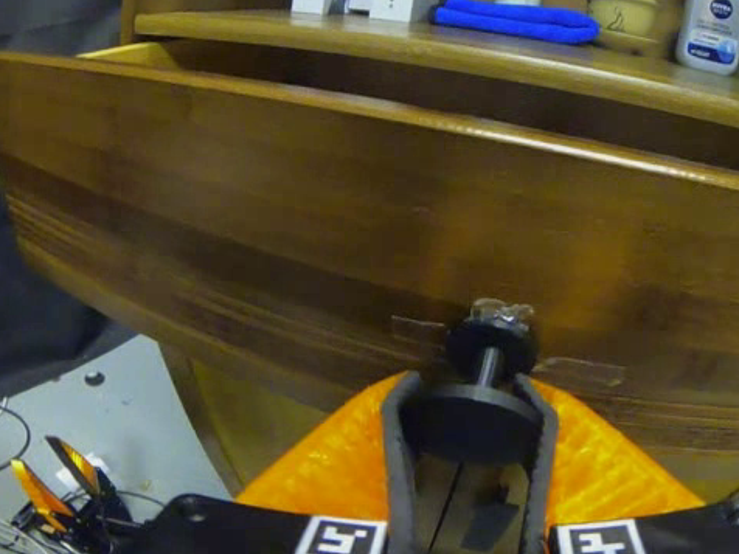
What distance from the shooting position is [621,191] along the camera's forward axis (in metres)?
0.119

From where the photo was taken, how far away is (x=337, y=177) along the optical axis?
147 millimetres

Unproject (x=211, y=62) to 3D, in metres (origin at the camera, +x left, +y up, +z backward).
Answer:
(0.109, 0.150, -0.291)

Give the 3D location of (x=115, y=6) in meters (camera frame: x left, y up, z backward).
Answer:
(0.476, 0.490, -0.684)

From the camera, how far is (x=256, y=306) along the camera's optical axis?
0.618 feet

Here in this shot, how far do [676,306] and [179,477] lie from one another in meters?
0.853

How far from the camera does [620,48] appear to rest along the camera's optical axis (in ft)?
1.237

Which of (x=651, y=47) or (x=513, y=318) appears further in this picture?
(x=651, y=47)

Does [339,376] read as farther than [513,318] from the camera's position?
Yes

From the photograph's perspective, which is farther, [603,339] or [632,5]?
[632,5]

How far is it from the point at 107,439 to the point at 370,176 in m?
0.906

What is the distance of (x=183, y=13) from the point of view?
293 millimetres

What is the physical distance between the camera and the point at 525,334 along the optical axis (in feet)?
0.481

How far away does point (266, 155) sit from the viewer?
152 mm

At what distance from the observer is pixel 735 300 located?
0.124m

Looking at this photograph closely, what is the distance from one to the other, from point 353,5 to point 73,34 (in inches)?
23.29

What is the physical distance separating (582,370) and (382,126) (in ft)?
0.357

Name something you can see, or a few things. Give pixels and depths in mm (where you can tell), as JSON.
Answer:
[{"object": "black knob", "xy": [483, 387]}, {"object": "small lidded pot", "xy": [624, 13], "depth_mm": 353}, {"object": "folded blue cloth", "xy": [514, 19], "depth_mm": 338}, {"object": "countertop", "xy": [562, 78], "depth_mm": 196}]
